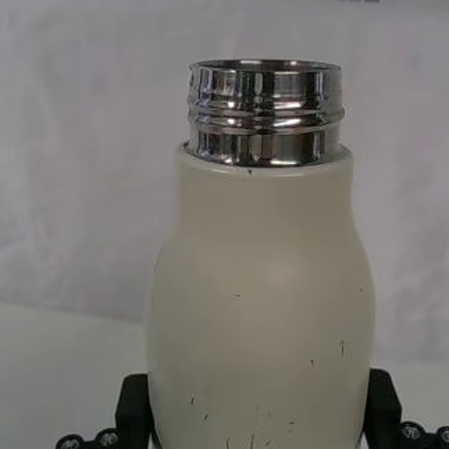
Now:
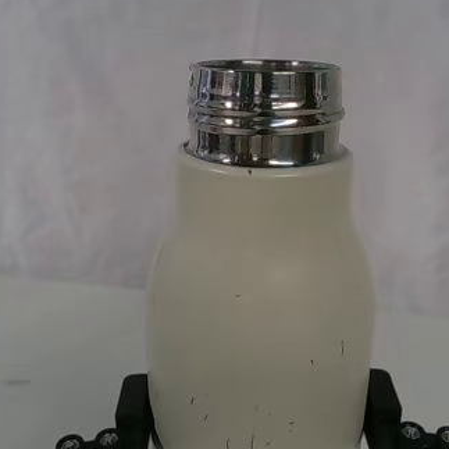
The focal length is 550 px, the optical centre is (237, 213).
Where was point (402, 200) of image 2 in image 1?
[365, 243]
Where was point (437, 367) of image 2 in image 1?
hidden
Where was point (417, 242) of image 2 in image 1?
[378, 284]
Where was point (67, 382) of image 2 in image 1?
[22, 417]
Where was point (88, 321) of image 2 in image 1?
[48, 351]
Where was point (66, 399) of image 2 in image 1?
[19, 435]
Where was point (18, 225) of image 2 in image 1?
out of view
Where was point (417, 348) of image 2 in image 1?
hidden
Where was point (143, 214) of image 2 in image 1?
[111, 242]
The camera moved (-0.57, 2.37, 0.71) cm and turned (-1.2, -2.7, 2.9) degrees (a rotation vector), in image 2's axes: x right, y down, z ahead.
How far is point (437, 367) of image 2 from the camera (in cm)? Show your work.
In image 1: hidden, so can't triangulate
Estimated depth ≈ 40.9 cm
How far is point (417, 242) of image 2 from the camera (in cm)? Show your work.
In image 1: (378, 284)
Lens distortion: small
With the camera's turn undone = (378, 284) rotated by (1.2, 2.7, -2.9) degrees = (409, 265)
Disparity in y = 265 − 242 = 23 px
Pixels from centre = 265 − 213 = 52 px
Depth = (focal length × move down − pixels from centre × move ahead) / disparity = (550 × 2.37 − 52 × 0.71) / 23 = (1303.5 − 36.92) / 23 = 1266.58 / 23 = 55.1 cm
